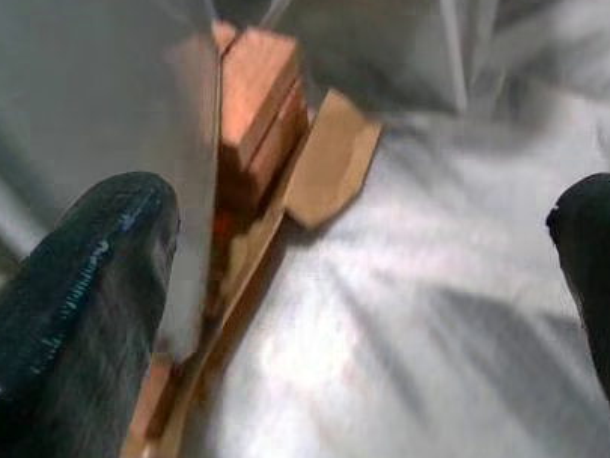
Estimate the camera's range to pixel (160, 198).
In camera coordinates, pixel (160, 198) has a depth of 9.7 cm.
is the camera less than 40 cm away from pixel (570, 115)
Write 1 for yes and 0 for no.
0
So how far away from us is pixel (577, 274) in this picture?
Pixel (577, 274) has a depth from the camera of 9.8 cm.
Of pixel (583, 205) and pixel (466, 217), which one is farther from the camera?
Out of pixel (466, 217) and pixel (583, 205), the one further from the camera is pixel (466, 217).
